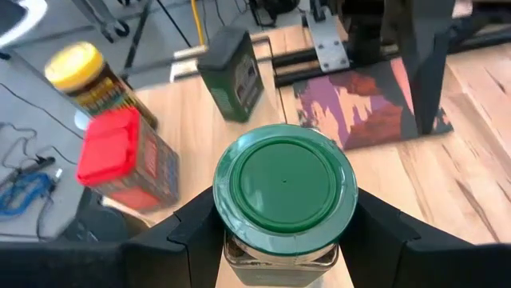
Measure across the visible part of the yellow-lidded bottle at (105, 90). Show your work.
Actual size ~ 4.2 cm
Edges: (86, 110), (118, 77)
Apparent size = sqrt((118 - 86)**2 + (110 - 77)**2) = 46 px
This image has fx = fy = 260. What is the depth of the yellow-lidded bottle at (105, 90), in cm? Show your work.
Distance from the camera = focal length * actual size / apparent size = 260 * 4.2 / 46 = 23.7 cm
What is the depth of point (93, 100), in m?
0.237
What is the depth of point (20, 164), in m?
1.673
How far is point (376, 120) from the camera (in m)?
0.408
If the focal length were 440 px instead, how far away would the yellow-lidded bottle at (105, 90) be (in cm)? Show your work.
Distance from the camera = focal length * actual size / apparent size = 440 * 4.2 / 46 = 40.2 cm
